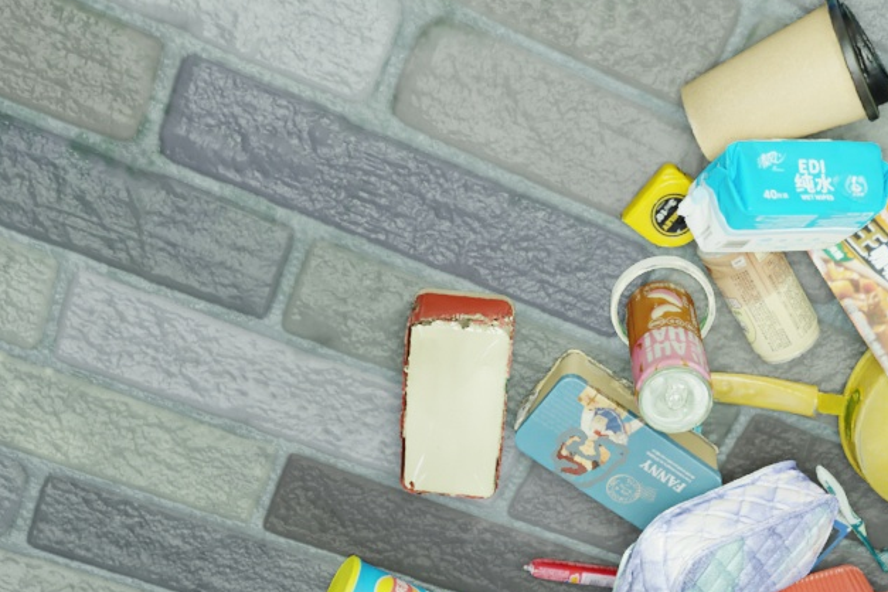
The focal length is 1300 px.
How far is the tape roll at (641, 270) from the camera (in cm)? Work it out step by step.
Edge pixels: (610, 299), (715, 299)
Physical size ≈ 8.6 cm
Size in the image = 715 - 610 = 105 px
Depth = focal length · physical size / size in the image = 1300 · 8.6 / 105 = 106.5 cm
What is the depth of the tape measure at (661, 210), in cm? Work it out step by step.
Edge pixels: (667, 163), (667, 247)
Physical size ≈ 6.5 cm
Size in the image = 247 - 163 = 84 px
Depth = focal length · physical size / size in the image = 1300 · 6.5 / 84 = 100.6 cm
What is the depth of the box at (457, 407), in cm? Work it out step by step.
Edge pixels: (464, 293), (444, 495)
Physical size ≈ 16.6 cm
Size in the image = √((464 - 444)² + (495 - 293)²) = 203 px
Depth = focal length · physical size / size in the image = 1300 · 16.6 / 203 = 106.3 cm
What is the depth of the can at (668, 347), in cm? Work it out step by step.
Edge pixels: (654, 281), (681, 432)
Physical size ≈ 11.7 cm
Size in the image = √((681 - 654)² + (432 - 281)²) = 153 px
Depth = focal length · physical size / size in the image = 1300 · 11.7 / 153 = 99.4 cm
